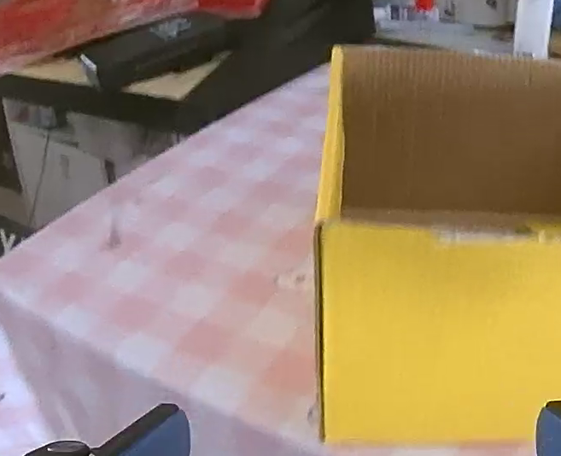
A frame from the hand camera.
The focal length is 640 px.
(1) How far is the yellow cardboard box at pixel (534, 327) from where the picture was taken? Reply in plain English.
Solution: Somewhere near 224 mm.
(2) Which is at a greater distance from the camera, point (111, 109) or the checked tablecloth at pixel (193, 267)? Reply in plain English.
Solution: Point (111, 109) is further.
(3) Seen from the camera, which is farther off, point (201, 255) or point (379, 395)? Reply in plain English.
Solution: Point (201, 255) is further.
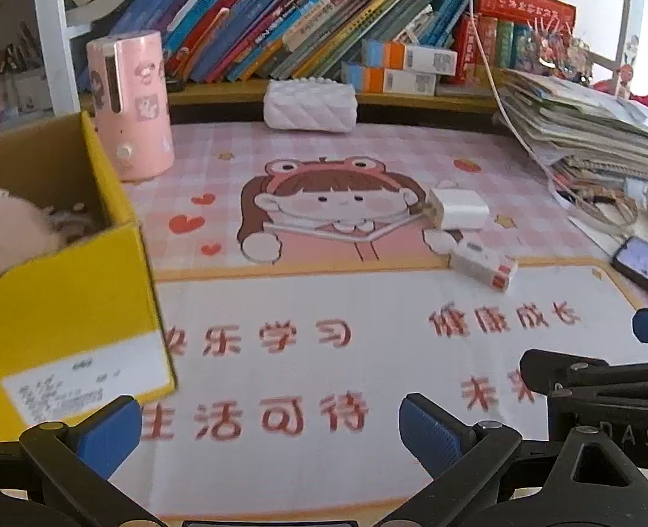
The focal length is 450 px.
(4) How far is the fuzzy pink plush at pixel (0, 235) from where the picture was taken? Reply in plain English.
Solution: Somewhere near 222 mm.
(5) Which is at a greater distance from the camera, point (462, 18) or point (197, 204)? Reply in plain English.
Solution: Point (462, 18) is further.
(6) Seen from the camera, which is farther off, point (225, 216) or point (584, 368)? Reply in plain English.
Solution: Point (225, 216) is further.
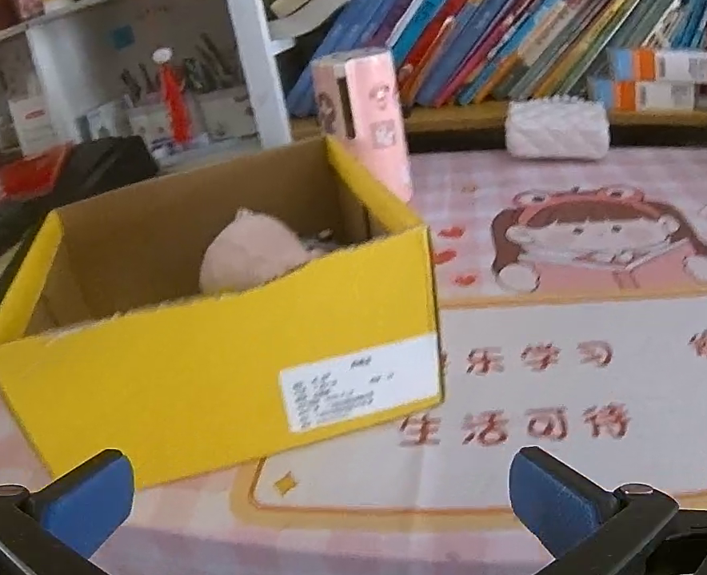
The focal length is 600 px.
(7) How far is the pink cylindrical container at pixel (366, 122) from where the picture was taken? Reply in plain English.
Solution: Somewhere near 557 mm.
(8) Which is at a greater distance from the camera, the pale pink plush toy at pixel (250, 259) or the white quilted pouch at pixel (558, 129)? Reply in plain English.
Solution: The white quilted pouch is further.
(9) Seen from the camera, which is farther off, point (273, 77) or the yellow cardboard box at pixel (210, 383)? Reply in plain English.
Solution: Point (273, 77) is further.
